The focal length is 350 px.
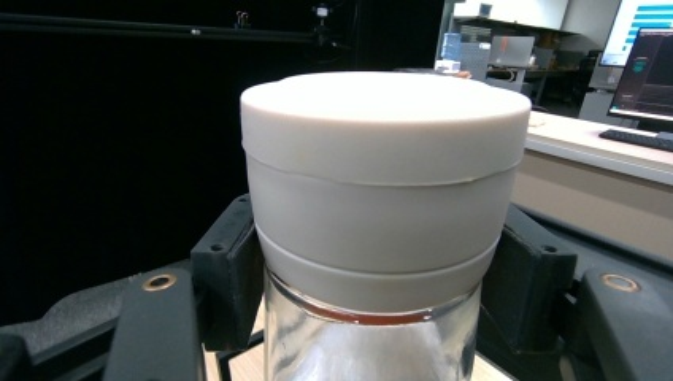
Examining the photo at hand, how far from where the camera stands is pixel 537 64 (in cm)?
463.2

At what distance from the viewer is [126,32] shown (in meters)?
1.005

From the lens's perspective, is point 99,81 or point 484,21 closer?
point 99,81

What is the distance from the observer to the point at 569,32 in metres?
4.805

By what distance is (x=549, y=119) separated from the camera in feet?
5.685

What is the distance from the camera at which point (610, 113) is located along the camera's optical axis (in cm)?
156.8

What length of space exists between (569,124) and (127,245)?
200.9 centimetres

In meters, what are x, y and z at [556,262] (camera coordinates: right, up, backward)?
(0.046, -0.015, -0.071)

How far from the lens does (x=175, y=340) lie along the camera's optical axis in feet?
0.179

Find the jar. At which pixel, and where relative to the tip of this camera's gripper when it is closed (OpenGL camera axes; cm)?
(381, 215), offset (-0.1, 0.2, 5.4)

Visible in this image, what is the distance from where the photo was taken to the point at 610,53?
3267 mm

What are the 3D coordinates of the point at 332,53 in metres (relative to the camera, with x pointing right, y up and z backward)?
(-0.014, 0.575, -1.444)

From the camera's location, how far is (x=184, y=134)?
128.0 cm

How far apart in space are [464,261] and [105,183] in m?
1.367

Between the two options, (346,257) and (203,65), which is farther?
(203,65)

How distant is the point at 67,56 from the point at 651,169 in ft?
6.183

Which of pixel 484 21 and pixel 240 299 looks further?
pixel 484 21

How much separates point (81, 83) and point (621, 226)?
189.8 centimetres
